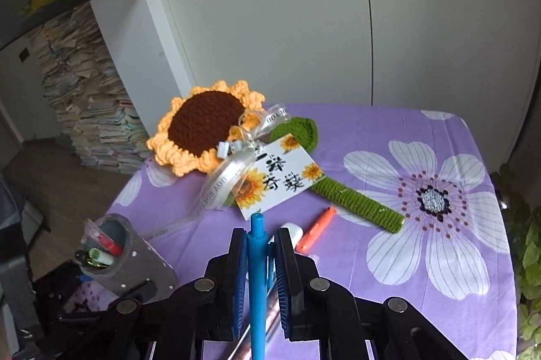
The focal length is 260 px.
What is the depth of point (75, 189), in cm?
133.6
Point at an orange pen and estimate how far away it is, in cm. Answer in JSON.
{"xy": [322, 221], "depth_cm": 27.5}
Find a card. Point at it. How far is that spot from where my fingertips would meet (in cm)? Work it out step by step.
Where the fingertips would meet: at (261, 239), depth ≈ 12.9 cm
Card: at (283, 171), depth ≈ 32.0 cm
Forward = object depth - fingertip depth = 32.0 - 12.9 = 19.1 cm
Right of the fingertips ≈ 2.9 cm
Down from the fingertips ≈ -3.4 cm
Total distance = sqrt(forward^2 + right^2 + down^2) = sqrt(19.1^2 + 2.9^2 + (-3.4)^2) = 19.6 cm
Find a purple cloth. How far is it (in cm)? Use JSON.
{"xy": [417, 161], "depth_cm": 31.6}
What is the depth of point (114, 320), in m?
0.056
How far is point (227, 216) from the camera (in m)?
0.322
